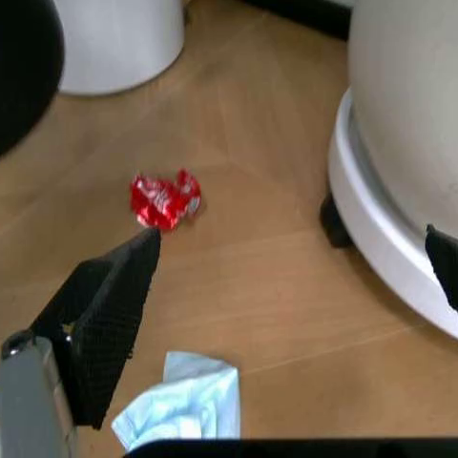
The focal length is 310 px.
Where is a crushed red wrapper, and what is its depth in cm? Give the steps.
Pixel: (161, 202)
Endpoints: (131, 205), (201, 197)
Span in the image = sqrt((201 - 131)**2 + (205 - 197)**2) = 70 px
True span ~ 9.7 cm
Distance = focal length * true span / span in the image = 310 * 9.7 / 70 = 43.0 cm
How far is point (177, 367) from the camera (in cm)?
35.2
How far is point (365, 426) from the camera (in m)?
0.333
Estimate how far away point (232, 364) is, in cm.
36.4
